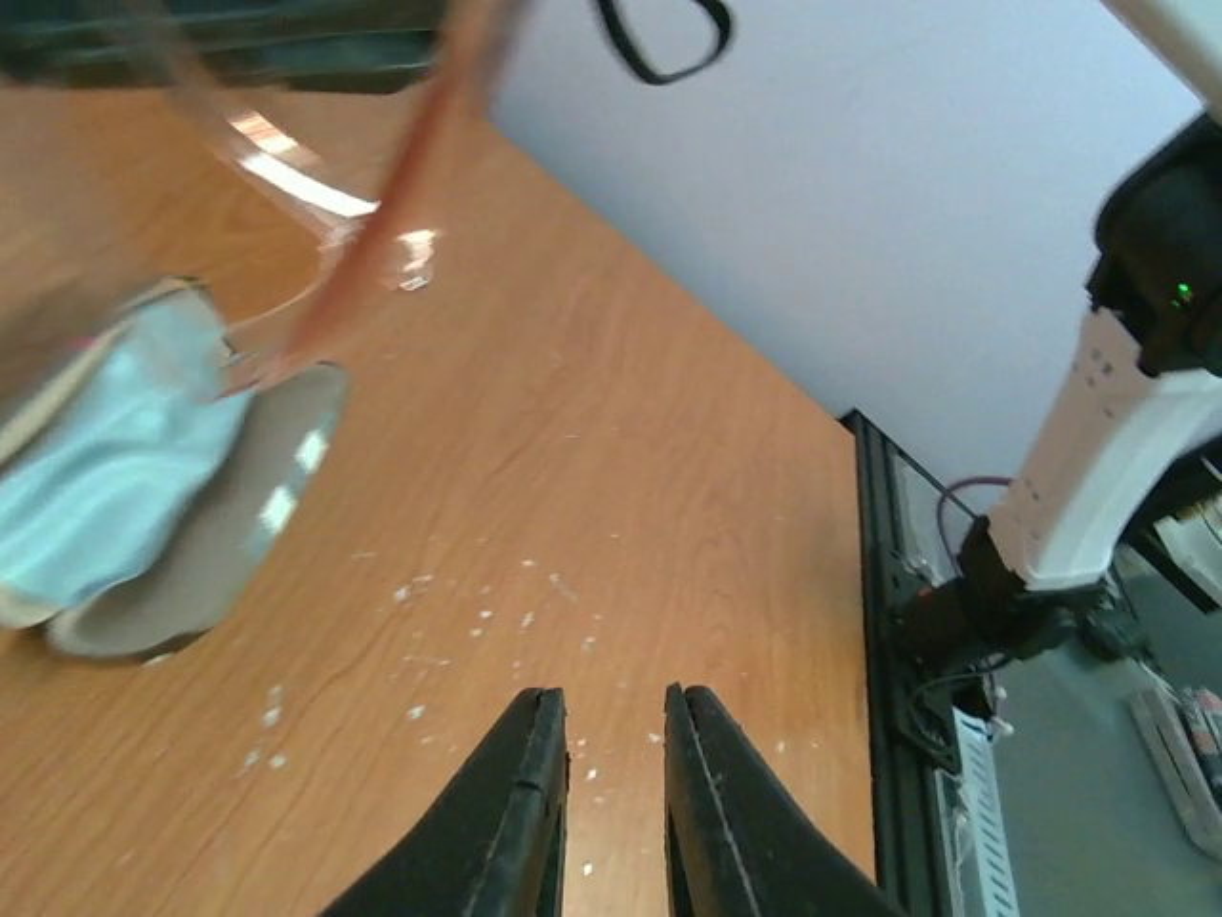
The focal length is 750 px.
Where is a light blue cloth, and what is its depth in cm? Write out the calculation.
Location: (96, 497)
Edges: (66, 408), (183, 512)
Size in pixels = sqrt((183 - 66)^2 + (512 - 408)^2) = 157 px
Actual size: about 5.4 cm
Depth = focal length * actual size / size in pixels = 750 * 5.4 / 157 = 25.8 cm
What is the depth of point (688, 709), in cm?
8.4
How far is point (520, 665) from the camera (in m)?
0.366
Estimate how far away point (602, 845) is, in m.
0.335
